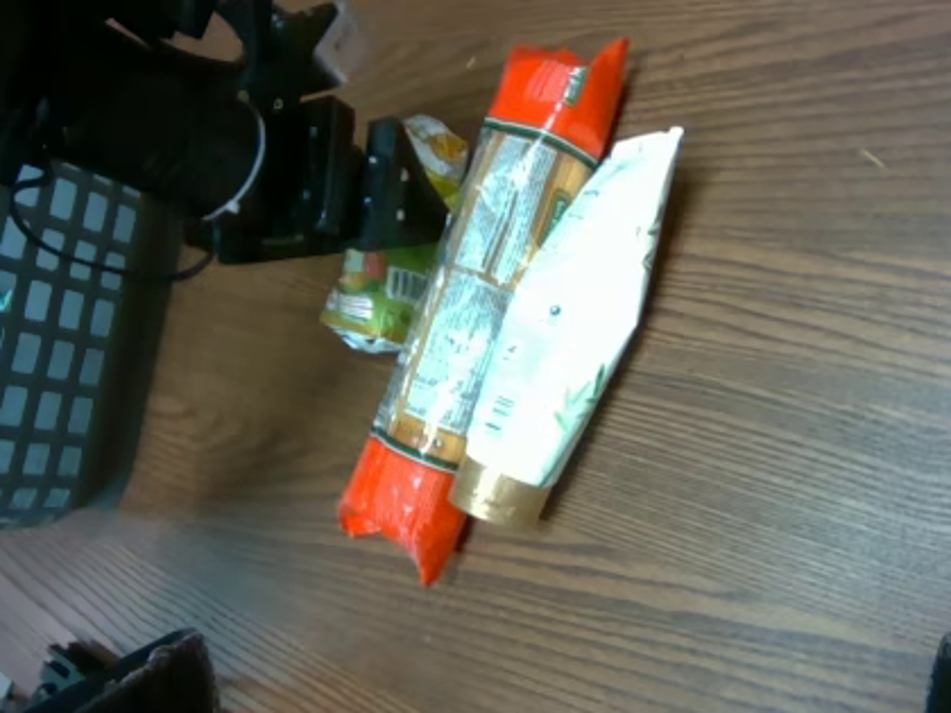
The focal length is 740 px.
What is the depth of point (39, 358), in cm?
50.6
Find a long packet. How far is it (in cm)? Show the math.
Position in the image: (553, 114)
Opposite edges: (392, 540), (575, 57)
Apparent size = √((575 - 392)² + (540 - 57)²) = 517 px
Real size ≈ 27.4 cm
Depth = focal length × real size / apparent size = 740 × 27.4 / 517 = 39.2 cm
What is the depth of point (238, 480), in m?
0.516
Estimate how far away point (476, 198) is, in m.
0.396
